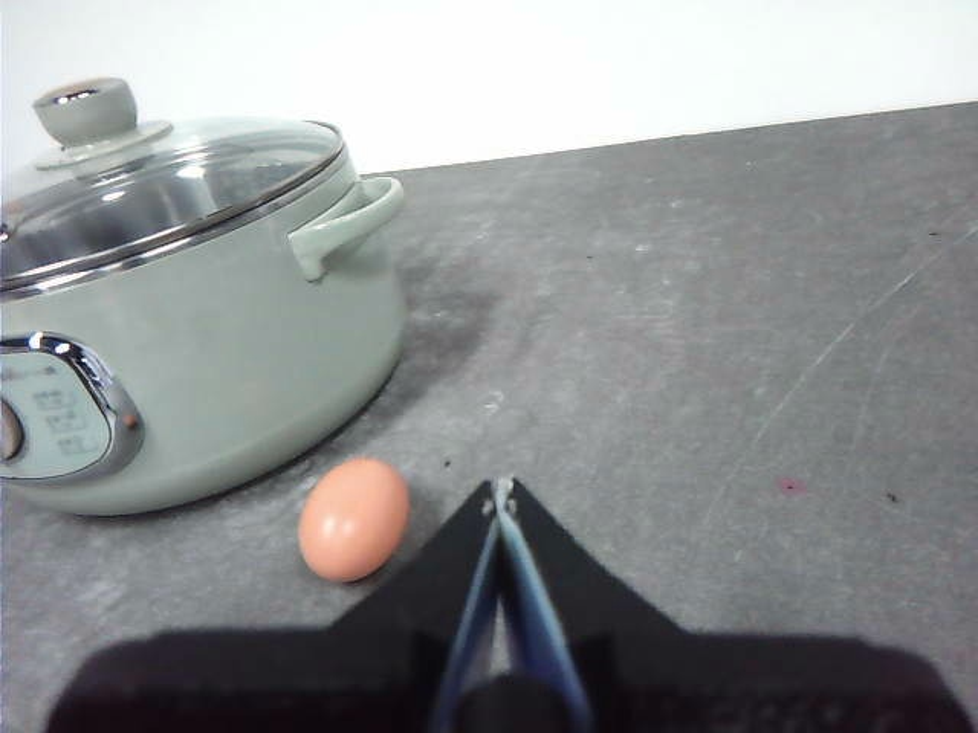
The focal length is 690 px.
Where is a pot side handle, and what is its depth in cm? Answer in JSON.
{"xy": [330, 235], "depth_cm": 31.6}
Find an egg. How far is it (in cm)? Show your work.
Location: (355, 512)
Endpoints: (325, 578), (383, 462)
Span in pixels = sqrt((383 - 325)**2 + (578 - 462)**2) = 130 px
Physical span ~ 5.4 cm
Depth = focal length * physical span / span in pixels = 690 * 5.4 / 130 = 28.7 cm
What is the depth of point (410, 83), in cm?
78.5
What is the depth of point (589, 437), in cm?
34.2
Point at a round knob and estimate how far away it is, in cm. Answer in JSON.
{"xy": [83, 113], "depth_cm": 33.2}
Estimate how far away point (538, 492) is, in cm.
31.6
